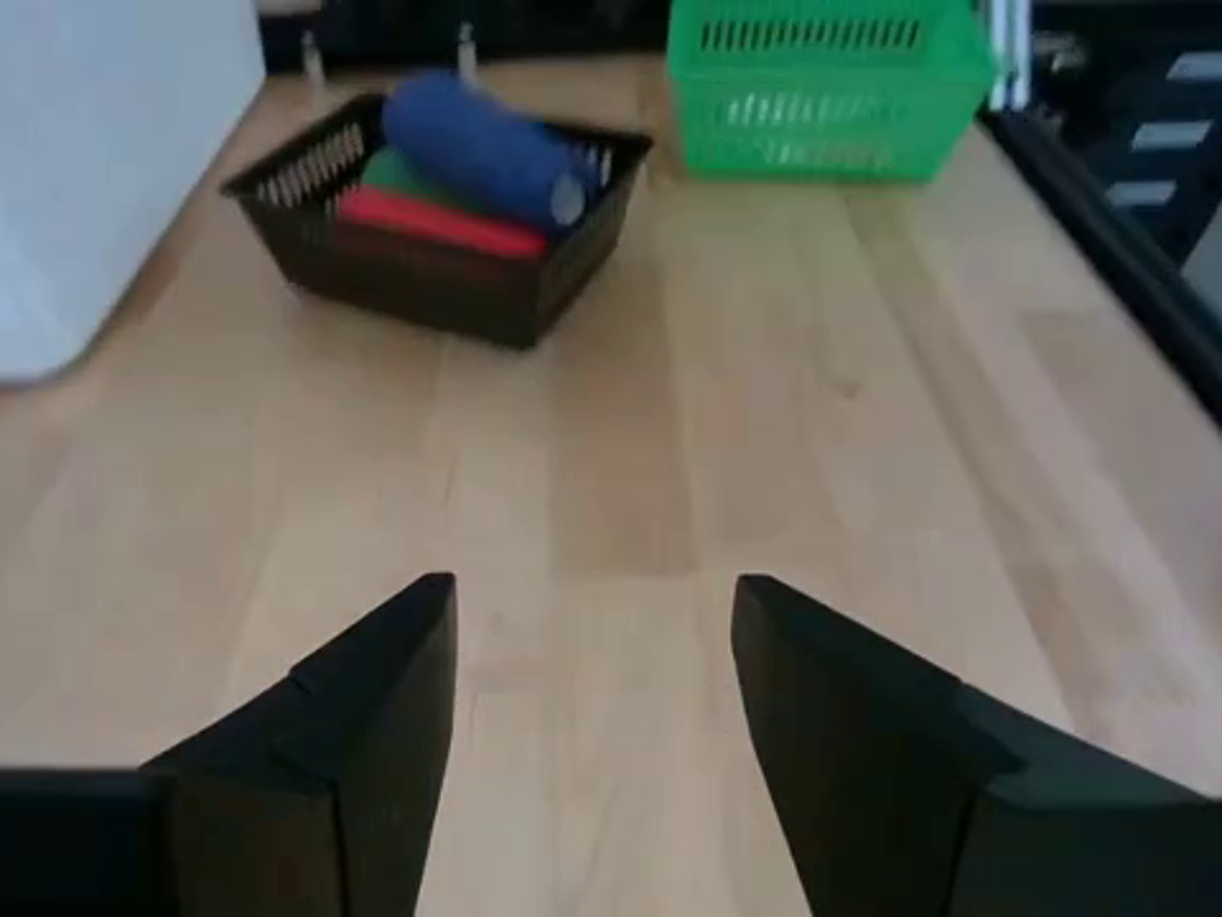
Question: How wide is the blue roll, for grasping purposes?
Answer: About 39 mm.

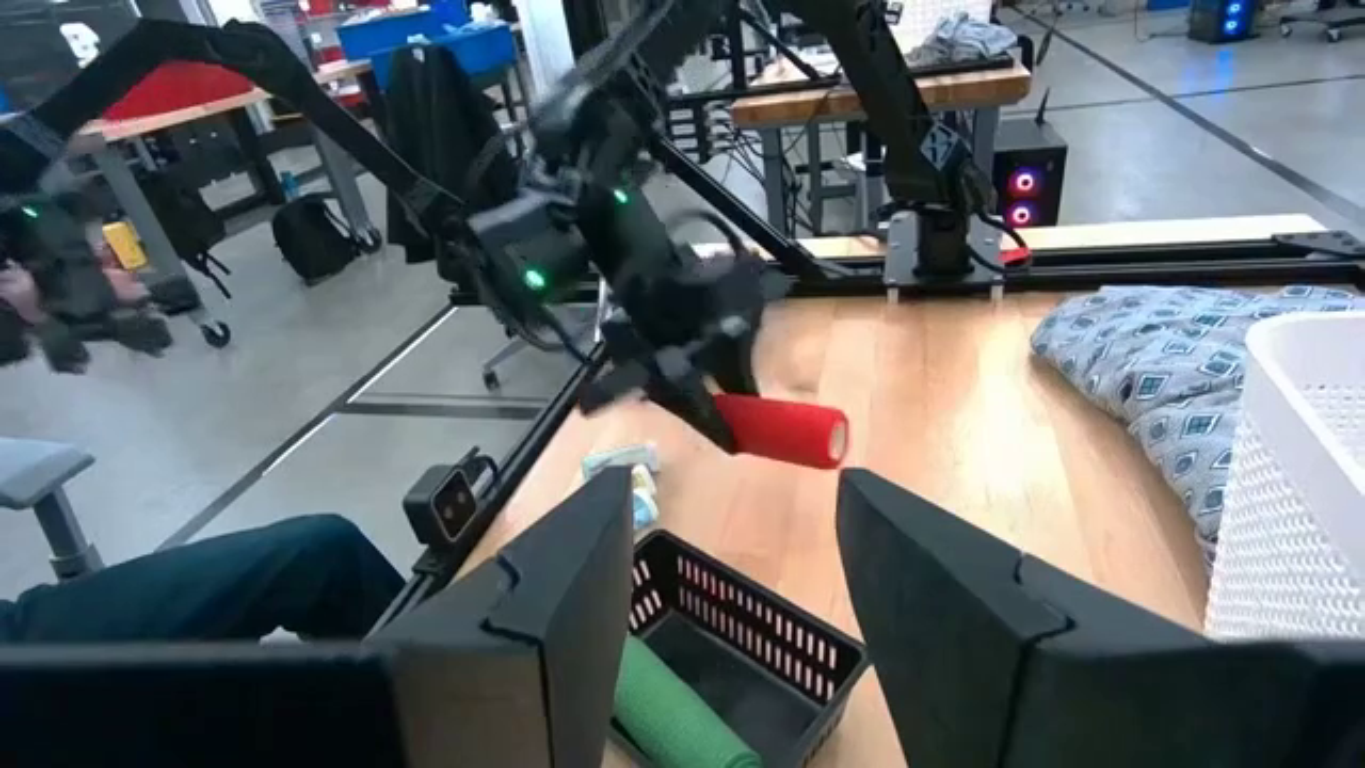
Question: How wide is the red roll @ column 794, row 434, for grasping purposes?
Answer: About 39 mm.

